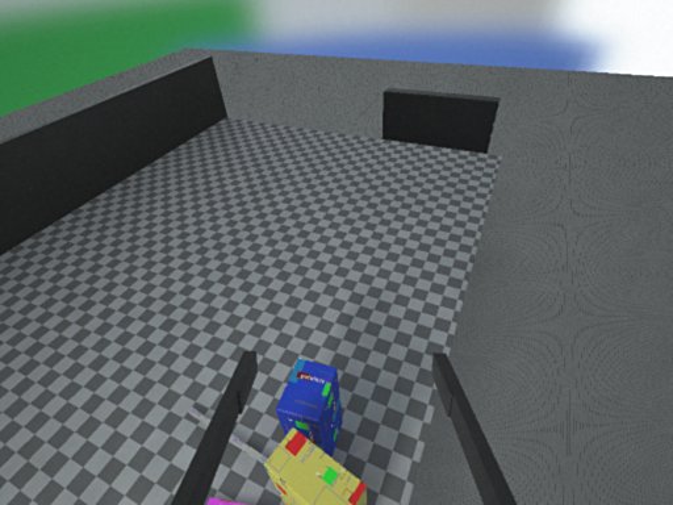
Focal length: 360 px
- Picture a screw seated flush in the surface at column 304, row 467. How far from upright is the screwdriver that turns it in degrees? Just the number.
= 0
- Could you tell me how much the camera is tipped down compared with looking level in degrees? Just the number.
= 42
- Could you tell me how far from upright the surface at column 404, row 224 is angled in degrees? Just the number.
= 90
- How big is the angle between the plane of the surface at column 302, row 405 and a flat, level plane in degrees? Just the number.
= 0
